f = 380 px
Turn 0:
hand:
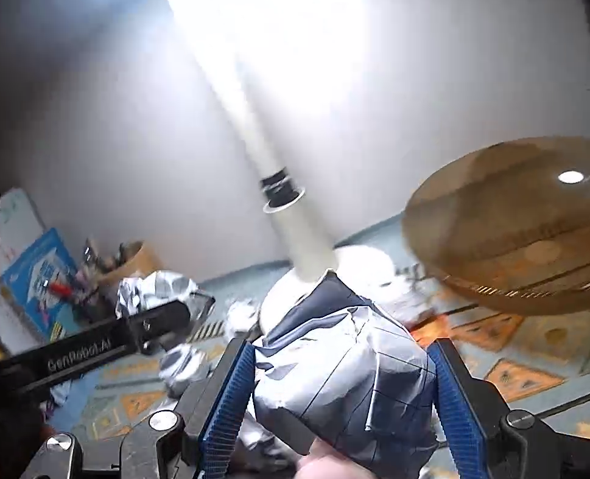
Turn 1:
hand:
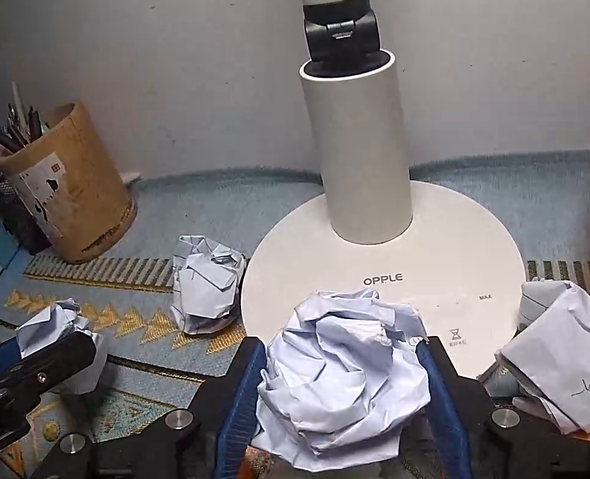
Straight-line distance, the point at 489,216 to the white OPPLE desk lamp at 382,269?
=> 0.076m
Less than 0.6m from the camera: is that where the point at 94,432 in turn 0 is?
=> Yes
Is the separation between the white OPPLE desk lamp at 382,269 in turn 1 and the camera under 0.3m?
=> Yes
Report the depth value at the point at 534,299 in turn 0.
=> 0.206m
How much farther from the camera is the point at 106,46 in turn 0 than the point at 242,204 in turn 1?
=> 0.103m
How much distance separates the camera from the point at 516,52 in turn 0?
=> 0.337m
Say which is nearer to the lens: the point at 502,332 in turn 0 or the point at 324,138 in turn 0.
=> The point at 502,332 in turn 0
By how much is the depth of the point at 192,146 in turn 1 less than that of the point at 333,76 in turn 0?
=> 0.085m
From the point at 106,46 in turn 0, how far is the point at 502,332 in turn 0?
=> 0.553m
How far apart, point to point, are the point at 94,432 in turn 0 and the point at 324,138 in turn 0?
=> 0.469m
